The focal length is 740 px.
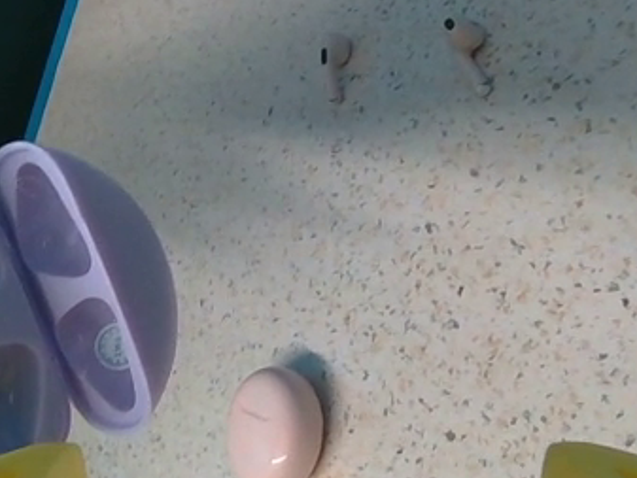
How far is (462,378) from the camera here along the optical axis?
0.815ft

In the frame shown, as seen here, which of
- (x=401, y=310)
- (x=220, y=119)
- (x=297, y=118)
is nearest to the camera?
(x=401, y=310)

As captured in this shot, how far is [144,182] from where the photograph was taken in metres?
0.477

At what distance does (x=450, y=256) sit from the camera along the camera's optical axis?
0.865 feet

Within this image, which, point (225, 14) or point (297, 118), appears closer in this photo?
point (297, 118)

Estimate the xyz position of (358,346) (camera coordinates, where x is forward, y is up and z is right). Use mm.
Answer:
(290, -42, 15)

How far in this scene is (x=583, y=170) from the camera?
231 millimetres

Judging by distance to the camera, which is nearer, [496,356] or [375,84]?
[496,356]

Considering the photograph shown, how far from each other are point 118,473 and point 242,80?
22.9 cm

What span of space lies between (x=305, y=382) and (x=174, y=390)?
0.117m

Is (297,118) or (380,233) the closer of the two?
(380,233)

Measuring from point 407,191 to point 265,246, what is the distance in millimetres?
92

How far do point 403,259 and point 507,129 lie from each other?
62 mm

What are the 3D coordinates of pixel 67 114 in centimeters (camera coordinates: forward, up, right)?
(63.3, 10.9, -21.8)

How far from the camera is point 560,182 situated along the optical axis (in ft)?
0.773

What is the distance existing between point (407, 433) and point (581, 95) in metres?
0.128

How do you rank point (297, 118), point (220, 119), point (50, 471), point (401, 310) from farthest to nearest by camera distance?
point (220, 119)
point (297, 118)
point (401, 310)
point (50, 471)

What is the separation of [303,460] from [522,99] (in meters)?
0.155

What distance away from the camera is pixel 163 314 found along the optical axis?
0.124m

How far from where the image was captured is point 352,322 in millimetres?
295

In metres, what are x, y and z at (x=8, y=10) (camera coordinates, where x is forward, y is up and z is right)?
(0.727, 0.231, -0.313)

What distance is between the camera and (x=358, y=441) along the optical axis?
0.914 feet

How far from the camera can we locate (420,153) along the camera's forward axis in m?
0.287
